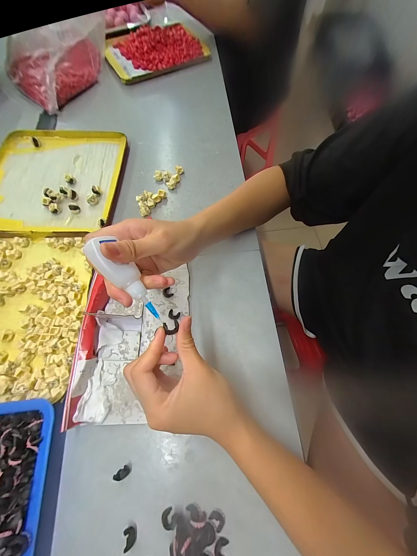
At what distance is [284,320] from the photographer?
0.603 m

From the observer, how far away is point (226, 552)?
0.648 feet

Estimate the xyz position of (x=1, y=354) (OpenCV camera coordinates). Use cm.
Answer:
(-26.7, 9.9, 26.0)

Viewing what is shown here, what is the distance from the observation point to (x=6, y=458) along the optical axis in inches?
8.08

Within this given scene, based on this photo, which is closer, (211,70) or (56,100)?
(56,100)

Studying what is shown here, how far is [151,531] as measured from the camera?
0.669ft

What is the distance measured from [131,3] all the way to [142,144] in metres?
0.502

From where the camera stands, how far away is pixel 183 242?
0.680 ft

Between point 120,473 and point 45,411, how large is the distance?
10.9 centimetres

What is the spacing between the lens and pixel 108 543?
20.3 cm

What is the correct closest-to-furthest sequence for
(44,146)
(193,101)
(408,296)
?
1. (408,296)
2. (44,146)
3. (193,101)

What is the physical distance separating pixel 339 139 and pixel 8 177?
0.548 m

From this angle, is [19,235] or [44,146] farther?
[44,146]

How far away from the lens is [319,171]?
269 millimetres

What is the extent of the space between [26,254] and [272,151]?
4.048 feet

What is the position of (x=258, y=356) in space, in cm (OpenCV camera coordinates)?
(6.6, 10.4, 26.7)

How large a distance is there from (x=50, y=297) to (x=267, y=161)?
125.0 cm

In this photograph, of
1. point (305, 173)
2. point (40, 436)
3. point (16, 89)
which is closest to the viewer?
point (40, 436)

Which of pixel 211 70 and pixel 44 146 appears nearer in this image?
pixel 44 146

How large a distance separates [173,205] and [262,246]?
0.246 m

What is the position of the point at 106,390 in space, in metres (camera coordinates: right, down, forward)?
(-0.126, 0.139, 0.248)

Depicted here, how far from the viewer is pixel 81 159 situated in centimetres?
38.5

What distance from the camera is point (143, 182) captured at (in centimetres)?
38.4
